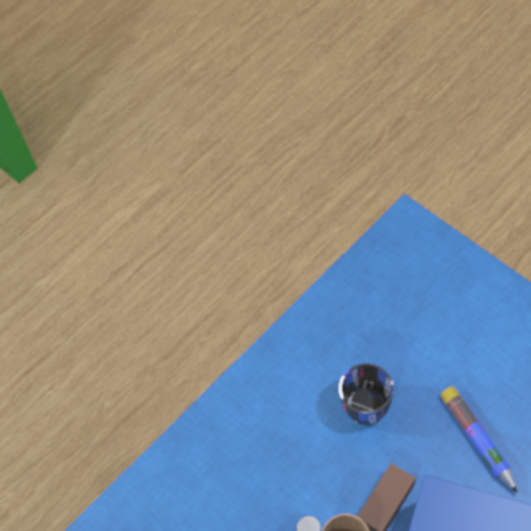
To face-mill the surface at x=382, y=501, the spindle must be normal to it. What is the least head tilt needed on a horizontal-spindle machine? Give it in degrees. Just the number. 90
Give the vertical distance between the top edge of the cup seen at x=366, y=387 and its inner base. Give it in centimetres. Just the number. 4.4
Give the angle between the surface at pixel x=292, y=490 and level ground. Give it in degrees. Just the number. 0
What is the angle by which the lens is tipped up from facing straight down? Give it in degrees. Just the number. 30
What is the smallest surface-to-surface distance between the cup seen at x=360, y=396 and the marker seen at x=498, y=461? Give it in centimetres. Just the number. 5.2
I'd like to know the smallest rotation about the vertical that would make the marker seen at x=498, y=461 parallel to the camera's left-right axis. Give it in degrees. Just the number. 62
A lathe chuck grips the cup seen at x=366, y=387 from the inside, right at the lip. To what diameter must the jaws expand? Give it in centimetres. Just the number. 4.9
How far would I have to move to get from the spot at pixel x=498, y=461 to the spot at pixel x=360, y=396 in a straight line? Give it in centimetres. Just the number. 15.2
